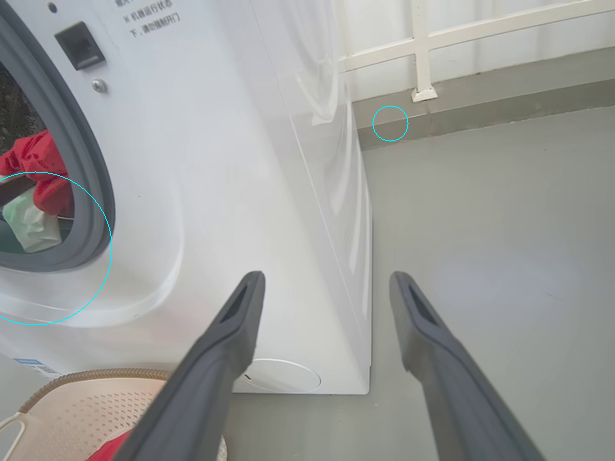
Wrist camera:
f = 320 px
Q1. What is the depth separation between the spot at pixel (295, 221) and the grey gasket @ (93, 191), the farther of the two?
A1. roughly 1.2 inches

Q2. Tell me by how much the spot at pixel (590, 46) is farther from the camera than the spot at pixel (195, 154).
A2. roughly 22.7 inches

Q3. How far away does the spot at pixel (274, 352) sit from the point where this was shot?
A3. roughly 13.0 inches

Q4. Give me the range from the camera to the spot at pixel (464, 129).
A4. roughly 30.6 inches

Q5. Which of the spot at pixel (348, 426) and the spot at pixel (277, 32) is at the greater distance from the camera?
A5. the spot at pixel (348, 426)

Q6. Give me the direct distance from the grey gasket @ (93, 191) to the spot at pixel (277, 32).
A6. roughly 6.9 inches

